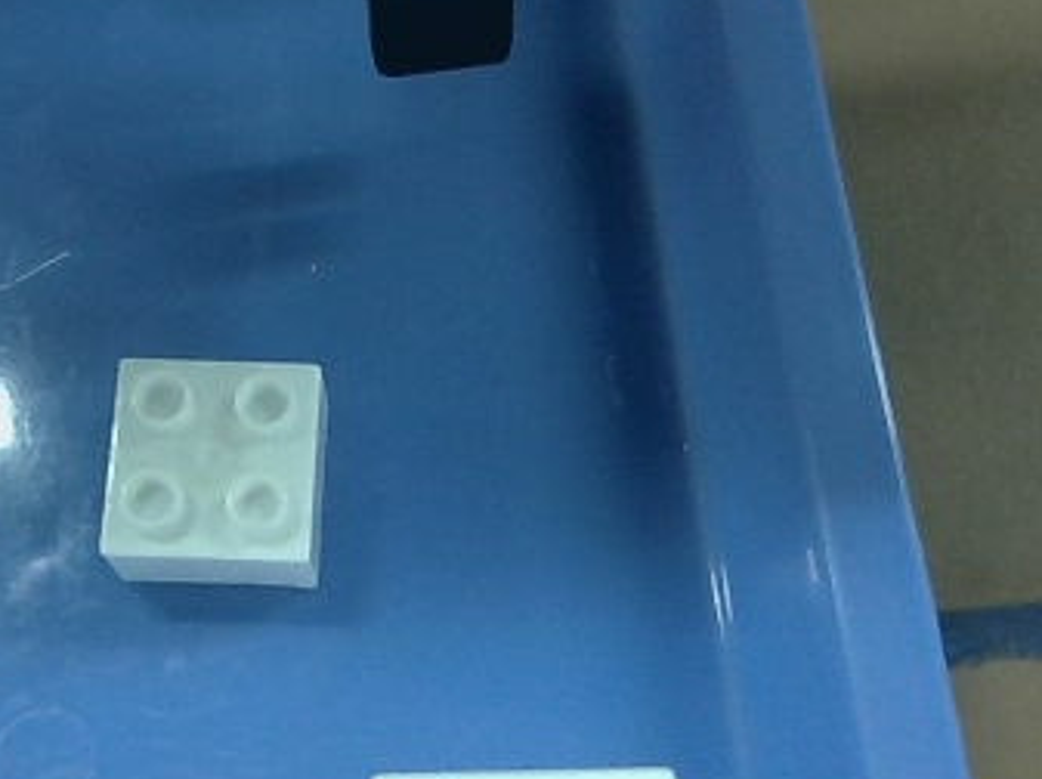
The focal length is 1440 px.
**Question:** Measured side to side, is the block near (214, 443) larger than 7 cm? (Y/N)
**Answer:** N

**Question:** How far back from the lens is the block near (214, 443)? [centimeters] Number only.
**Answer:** 22

